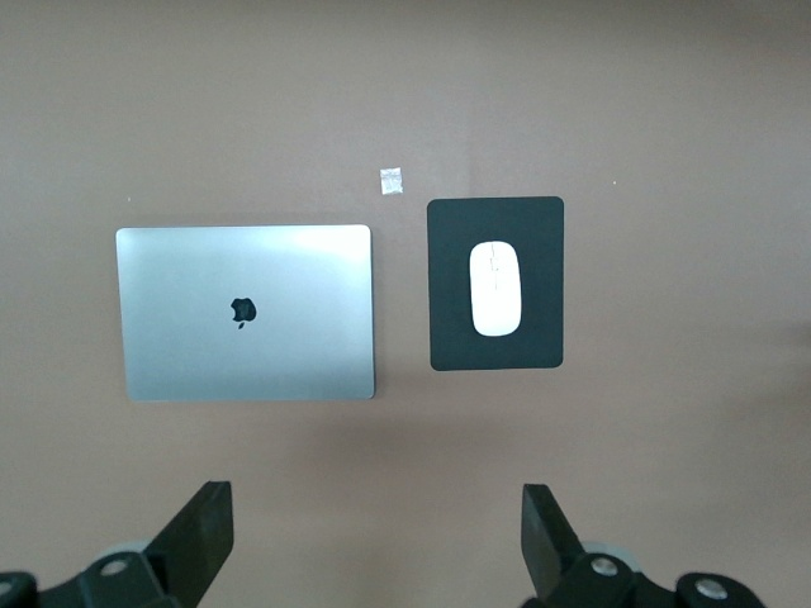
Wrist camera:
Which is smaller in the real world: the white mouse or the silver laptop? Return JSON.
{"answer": "white mouse"}

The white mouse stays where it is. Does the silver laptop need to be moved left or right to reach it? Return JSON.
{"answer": "right"}

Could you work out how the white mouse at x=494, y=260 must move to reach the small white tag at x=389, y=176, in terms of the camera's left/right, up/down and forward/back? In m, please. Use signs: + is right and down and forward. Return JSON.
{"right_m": -0.124, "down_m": -0.100, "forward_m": 0.003}

